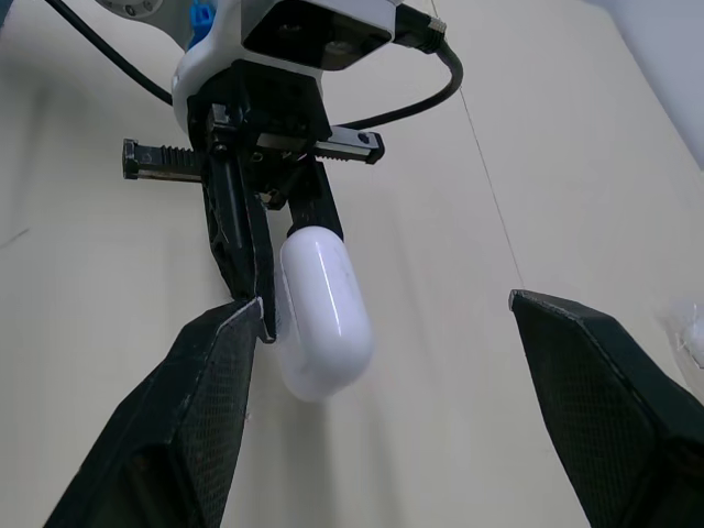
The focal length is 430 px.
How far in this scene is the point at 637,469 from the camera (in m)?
0.061

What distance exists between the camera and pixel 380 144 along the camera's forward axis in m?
0.203

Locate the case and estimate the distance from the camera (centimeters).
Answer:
[321, 317], 11.9 centimeters

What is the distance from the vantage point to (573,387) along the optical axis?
75 millimetres

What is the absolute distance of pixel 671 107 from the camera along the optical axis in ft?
2.040

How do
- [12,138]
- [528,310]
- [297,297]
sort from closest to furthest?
[528,310] → [297,297] → [12,138]

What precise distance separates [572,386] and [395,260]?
243 mm

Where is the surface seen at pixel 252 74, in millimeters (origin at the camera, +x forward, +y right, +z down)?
(155, -37, -70)

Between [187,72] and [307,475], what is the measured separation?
201mm

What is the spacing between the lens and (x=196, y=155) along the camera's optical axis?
0.169 meters

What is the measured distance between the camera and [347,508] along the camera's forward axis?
0.226 metres

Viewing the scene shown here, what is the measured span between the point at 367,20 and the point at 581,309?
11.4 centimetres

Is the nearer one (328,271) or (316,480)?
(328,271)

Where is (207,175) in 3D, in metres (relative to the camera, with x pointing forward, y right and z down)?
(0.163, -0.056, -0.034)

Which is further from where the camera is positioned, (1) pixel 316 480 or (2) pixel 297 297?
(1) pixel 316 480

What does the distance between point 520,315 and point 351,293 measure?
2.01 inches

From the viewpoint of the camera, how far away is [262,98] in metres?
0.154

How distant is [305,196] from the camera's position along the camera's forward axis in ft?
0.590
